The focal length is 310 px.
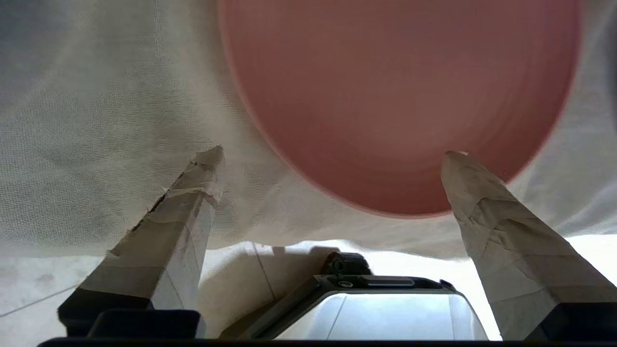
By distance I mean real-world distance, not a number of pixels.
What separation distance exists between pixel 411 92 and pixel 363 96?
1.22 inches

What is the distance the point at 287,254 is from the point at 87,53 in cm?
58.0

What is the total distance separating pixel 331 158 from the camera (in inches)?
6.48

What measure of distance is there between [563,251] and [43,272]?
2.299 feet

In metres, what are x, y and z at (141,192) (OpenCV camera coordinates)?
(-0.080, 0.007, 0.149)

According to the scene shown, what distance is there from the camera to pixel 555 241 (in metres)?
0.083

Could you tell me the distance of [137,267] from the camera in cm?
7.6

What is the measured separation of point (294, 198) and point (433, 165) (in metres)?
0.086

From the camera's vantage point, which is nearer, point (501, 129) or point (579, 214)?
point (501, 129)

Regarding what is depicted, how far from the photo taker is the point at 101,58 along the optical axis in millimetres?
133

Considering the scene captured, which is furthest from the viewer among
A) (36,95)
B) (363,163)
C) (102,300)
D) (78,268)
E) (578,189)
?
(78,268)

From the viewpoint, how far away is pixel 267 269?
25.77 inches

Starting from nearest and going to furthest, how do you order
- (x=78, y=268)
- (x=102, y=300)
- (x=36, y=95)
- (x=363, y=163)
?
(x=102, y=300)
(x=36, y=95)
(x=363, y=163)
(x=78, y=268)

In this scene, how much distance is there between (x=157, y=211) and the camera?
3.67 inches

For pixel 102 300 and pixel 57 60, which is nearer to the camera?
pixel 102 300

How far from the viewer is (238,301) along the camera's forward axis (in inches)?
25.19

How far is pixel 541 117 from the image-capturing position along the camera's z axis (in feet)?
0.622

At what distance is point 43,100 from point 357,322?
0.440 metres

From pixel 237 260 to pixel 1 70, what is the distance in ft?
1.820

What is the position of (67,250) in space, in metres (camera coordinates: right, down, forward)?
(-0.118, 0.035, 0.150)

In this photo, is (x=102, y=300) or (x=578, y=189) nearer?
(x=102, y=300)

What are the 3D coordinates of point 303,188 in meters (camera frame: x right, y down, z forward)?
(-0.003, 0.005, 0.165)

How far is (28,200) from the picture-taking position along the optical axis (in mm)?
132
